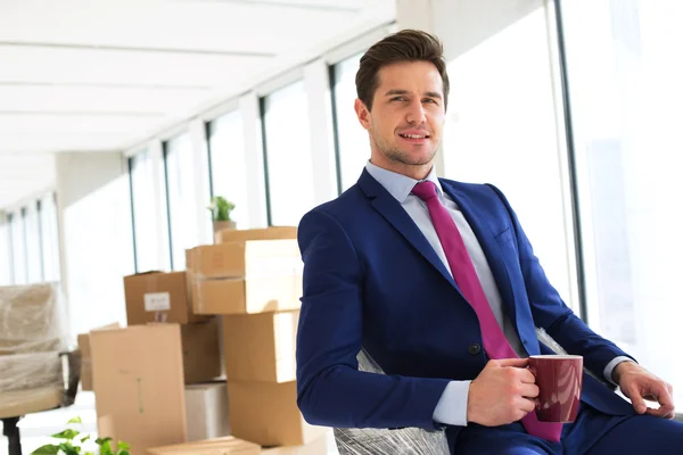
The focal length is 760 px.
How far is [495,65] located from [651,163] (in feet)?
3.44

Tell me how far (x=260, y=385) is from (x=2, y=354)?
1289mm

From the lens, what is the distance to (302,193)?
20.0 feet

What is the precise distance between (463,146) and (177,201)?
497 centimetres

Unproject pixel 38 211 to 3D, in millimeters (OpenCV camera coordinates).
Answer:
(-5239, -285, 13203)

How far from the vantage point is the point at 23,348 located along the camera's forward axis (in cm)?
358

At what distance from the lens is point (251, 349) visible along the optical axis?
10.3 ft

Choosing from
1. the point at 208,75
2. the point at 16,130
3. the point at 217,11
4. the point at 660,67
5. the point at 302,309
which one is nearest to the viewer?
the point at 302,309

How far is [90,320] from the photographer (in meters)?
9.13

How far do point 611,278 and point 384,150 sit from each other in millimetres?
2340

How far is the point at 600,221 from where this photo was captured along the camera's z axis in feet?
11.2

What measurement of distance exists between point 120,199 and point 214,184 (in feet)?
8.54

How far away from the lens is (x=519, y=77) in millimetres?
3746

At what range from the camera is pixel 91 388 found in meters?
3.78

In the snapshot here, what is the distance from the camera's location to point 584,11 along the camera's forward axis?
11.3ft

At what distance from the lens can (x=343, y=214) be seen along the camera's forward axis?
122 centimetres

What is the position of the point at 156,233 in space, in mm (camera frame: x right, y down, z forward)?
(-2125, 72, 8781)

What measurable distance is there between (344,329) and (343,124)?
4506 mm

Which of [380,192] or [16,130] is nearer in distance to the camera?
[380,192]

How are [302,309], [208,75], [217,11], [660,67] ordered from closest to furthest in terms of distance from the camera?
[302,309]
[660,67]
[217,11]
[208,75]

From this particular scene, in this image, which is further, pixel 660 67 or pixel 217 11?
pixel 217 11

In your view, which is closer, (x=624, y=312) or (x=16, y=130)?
(x=624, y=312)

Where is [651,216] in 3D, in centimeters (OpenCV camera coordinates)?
(126, -4, 310)
